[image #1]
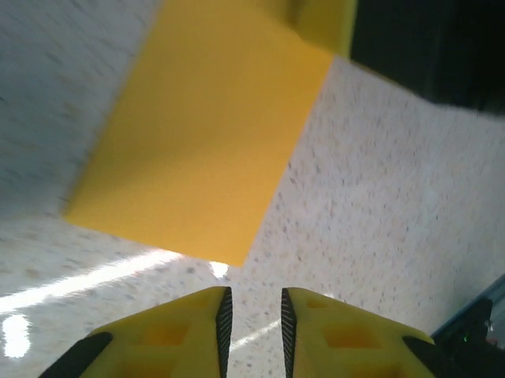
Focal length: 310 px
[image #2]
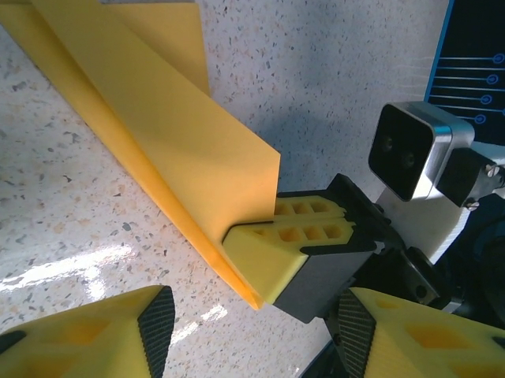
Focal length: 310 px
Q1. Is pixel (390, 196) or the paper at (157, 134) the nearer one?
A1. the paper at (157, 134)

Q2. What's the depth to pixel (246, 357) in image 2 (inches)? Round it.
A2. 10 inches

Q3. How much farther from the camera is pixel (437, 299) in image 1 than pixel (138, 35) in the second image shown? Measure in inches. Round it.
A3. 9 inches

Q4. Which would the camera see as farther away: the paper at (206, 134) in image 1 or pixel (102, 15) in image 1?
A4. the paper at (206, 134) in image 1

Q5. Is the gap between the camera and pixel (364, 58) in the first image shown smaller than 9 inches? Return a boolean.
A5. true

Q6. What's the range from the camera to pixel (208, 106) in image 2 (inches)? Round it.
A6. 4 inches

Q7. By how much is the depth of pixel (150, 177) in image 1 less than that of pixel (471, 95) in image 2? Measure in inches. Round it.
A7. 17 inches

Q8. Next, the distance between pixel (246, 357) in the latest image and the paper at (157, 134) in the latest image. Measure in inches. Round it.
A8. 9 inches

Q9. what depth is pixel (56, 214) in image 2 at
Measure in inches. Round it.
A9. 4 inches

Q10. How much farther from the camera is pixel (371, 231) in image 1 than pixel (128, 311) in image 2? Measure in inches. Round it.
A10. 7 inches

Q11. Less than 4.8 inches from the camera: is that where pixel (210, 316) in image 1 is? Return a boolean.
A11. true

